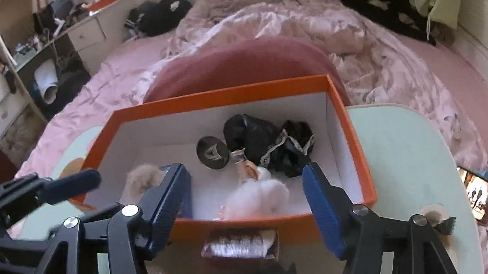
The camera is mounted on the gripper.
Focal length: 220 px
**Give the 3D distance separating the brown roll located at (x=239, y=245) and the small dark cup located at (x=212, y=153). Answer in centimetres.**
11.8 centimetres

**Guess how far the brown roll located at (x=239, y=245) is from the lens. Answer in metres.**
0.100 metres

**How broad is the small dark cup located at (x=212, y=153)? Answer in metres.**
0.036 metres

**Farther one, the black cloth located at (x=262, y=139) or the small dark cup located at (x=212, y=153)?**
The small dark cup

